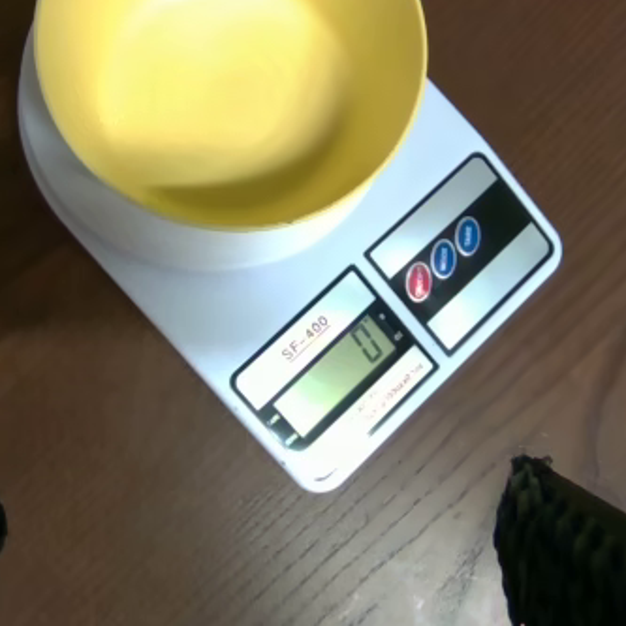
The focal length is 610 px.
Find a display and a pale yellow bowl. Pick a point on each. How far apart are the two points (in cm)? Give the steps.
Display: pixel (363, 350), depth ≈ 24.3 cm
Pale yellow bowl: pixel (234, 59), depth ≈ 23.0 cm
Gap across the image ≈ 12.2 cm
Depth gap = 24.3 − 23.0 = 1.3 cm
Total distance = √(gap across the image² + depth gap²) = √(12.2² + 1.3²) = 12.3 cm
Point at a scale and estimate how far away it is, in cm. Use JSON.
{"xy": [320, 335], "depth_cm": 24.0}
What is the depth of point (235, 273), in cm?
23.7
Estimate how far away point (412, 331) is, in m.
0.247
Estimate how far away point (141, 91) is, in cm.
22.4
